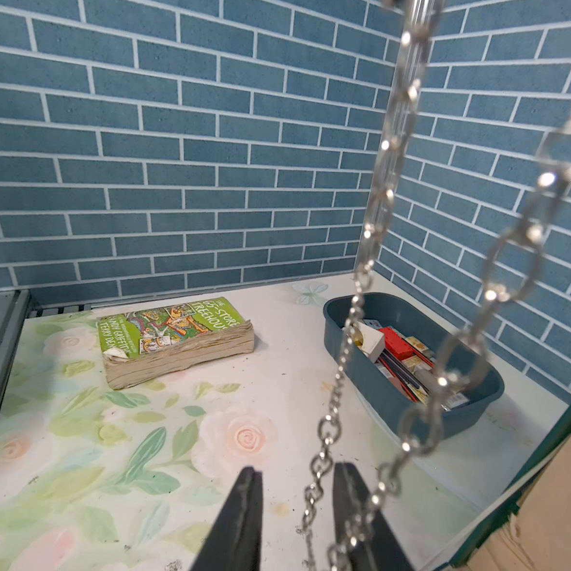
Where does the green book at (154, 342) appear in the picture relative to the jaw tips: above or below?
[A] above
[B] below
[A] above

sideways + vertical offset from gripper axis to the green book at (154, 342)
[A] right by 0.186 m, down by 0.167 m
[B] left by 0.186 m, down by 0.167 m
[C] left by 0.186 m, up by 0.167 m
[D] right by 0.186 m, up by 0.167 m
[B] left by 0.186 m, down by 0.167 m

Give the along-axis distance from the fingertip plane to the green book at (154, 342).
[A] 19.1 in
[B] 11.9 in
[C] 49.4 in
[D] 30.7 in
[B] 11.9 in

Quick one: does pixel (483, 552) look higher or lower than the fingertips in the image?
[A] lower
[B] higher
[A] lower

